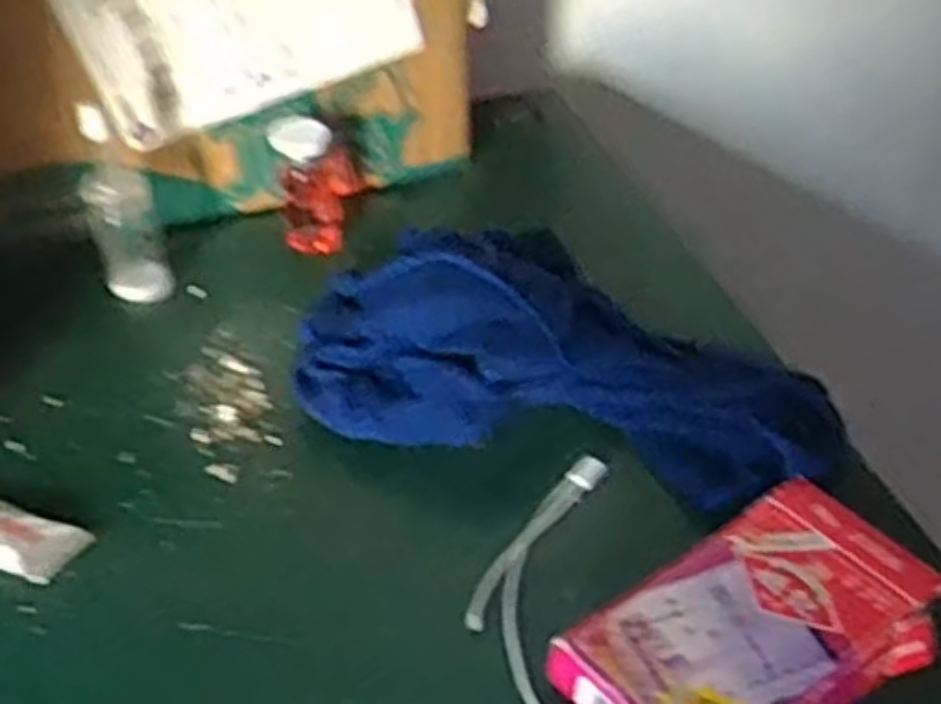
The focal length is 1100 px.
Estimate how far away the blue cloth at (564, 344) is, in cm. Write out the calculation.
Endpoints: (301, 323), (851, 448)
Real span ≈ 20.8 cm
Span in pixels = √((851 - 301)² + (448 - 323)²) = 564 px
Depth = focal length · real span / span in pixels = 1100 · 20.8 / 564 = 40.6 cm
